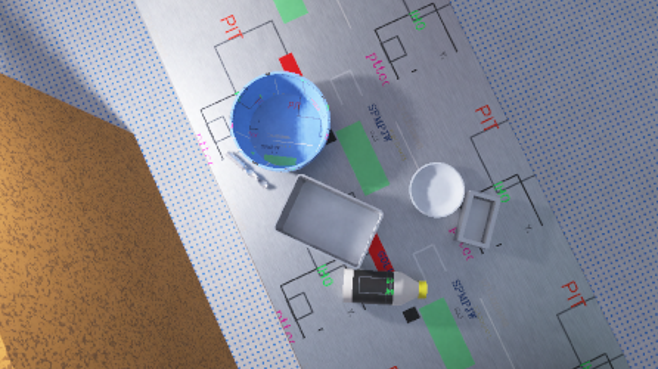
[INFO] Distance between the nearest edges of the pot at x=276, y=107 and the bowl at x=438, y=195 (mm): 161
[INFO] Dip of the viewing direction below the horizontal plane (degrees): 82
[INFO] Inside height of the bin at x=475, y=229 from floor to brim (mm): 31
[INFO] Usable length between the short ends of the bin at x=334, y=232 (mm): 148
